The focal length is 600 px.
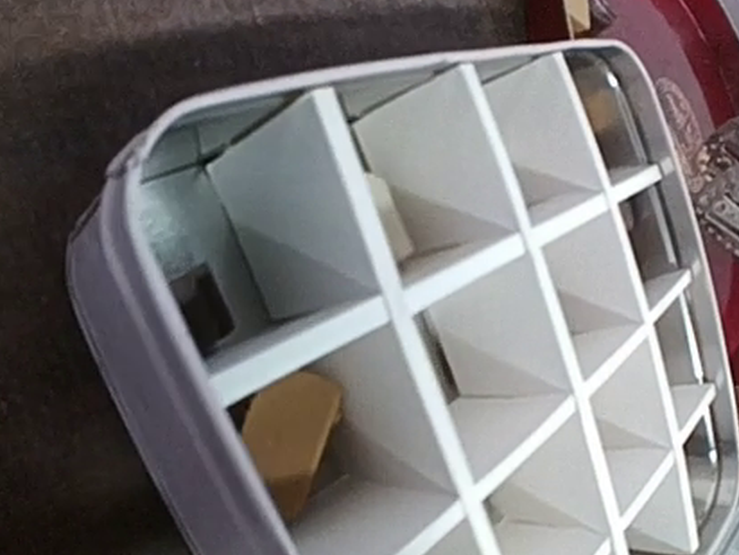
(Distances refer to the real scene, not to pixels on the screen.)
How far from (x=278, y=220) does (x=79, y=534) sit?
0.084 metres

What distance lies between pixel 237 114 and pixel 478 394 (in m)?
0.102

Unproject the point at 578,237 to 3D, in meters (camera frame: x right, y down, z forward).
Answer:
(0.062, -0.013, 0.174)

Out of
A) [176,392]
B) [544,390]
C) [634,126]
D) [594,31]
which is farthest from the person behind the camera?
[594,31]

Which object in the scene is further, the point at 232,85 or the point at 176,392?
the point at 232,85

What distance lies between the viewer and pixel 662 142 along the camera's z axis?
0.632 feet

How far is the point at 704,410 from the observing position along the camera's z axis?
0.195 metres

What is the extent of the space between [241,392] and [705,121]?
38.4cm

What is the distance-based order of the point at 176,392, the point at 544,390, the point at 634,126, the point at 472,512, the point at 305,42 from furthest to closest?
the point at 634,126 > the point at 305,42 > the point at 544,390 > the point at 472,512 > the point at 176,392

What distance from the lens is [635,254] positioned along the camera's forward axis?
0.205 m

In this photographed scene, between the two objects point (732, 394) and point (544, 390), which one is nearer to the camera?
point (544, 390)

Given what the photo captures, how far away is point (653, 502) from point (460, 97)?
14.9 centimetres

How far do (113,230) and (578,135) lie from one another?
133mm

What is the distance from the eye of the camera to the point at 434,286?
120mm

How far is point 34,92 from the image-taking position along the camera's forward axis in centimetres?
12.5

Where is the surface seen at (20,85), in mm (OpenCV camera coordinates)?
(-82, -47, 123)

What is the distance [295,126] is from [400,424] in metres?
0.064

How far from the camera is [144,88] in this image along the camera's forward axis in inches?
5.59

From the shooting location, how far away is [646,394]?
0.577 feet

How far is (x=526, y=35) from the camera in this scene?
24.5 centimetres

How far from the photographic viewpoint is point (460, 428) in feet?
0.494

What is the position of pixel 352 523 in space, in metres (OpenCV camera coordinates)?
(-0.004, 0.053, 0.122)

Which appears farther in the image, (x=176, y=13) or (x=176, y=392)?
(x=176, y=13)
